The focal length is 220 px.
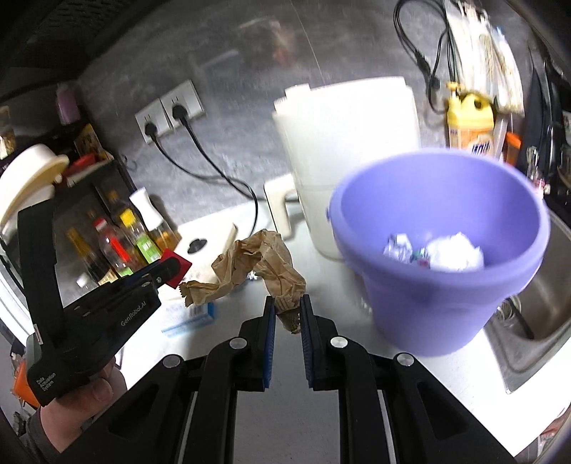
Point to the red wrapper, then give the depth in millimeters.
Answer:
(183, 266), 208 millimeters

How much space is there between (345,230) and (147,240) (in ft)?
1.71

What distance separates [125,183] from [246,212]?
0.36m

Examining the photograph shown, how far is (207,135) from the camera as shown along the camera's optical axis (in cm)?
42.8

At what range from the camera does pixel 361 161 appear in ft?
0.76

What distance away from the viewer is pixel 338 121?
0.21 metres

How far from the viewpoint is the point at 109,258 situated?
0.41 m

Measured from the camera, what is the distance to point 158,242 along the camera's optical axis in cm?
51.8

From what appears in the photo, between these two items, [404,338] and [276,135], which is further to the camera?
[276,135]

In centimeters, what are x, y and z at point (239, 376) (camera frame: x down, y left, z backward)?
(4.5, 1.6, -6.5)

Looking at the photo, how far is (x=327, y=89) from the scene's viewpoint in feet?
0.64

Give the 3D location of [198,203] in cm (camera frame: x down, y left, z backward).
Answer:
(-10.6, 22.8, -53.6)

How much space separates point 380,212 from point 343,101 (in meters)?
0.13

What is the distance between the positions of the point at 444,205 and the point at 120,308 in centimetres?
32.0

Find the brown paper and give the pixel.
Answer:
(256, 264)

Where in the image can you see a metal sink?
[535, 321]

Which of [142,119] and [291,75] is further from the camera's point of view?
[142,119]

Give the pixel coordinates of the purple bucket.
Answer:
[428,286]

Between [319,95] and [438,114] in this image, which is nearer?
[319,95]

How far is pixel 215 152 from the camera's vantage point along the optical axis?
0.46 m

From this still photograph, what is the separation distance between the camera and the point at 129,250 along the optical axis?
0.45m
